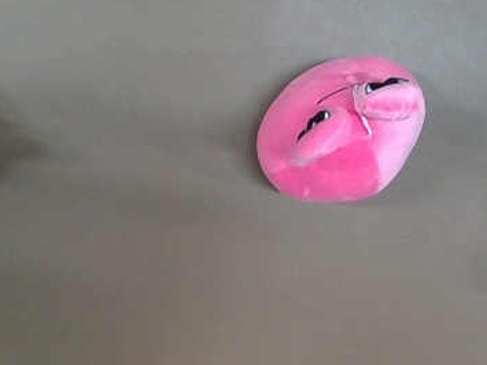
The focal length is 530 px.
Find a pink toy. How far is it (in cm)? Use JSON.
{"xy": [338, 135], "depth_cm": 46.5}
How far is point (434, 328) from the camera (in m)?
0.730
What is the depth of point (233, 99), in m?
0.643
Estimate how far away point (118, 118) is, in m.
0.645
